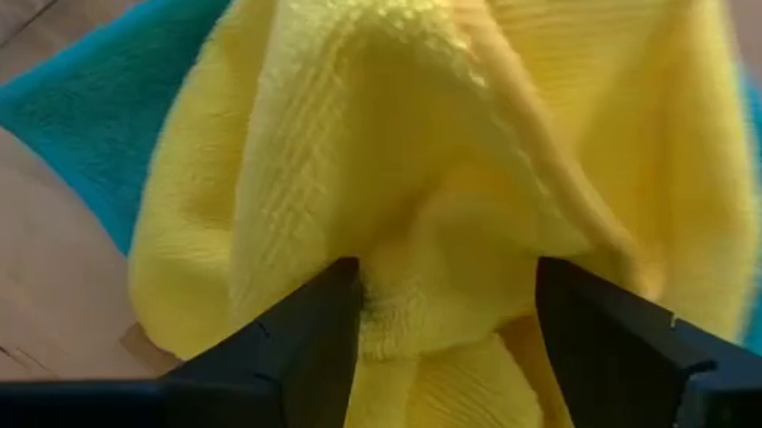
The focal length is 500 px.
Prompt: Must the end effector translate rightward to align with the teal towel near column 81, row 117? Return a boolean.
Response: False

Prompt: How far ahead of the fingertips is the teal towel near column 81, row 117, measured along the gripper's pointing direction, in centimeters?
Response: Approximately 3.6 cm.

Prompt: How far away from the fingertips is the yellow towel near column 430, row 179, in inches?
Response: Approximately 0.9 in.

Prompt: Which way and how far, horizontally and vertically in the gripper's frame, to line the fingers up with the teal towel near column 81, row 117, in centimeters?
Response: Left: 9.9 cm and up: 2.9 cm.

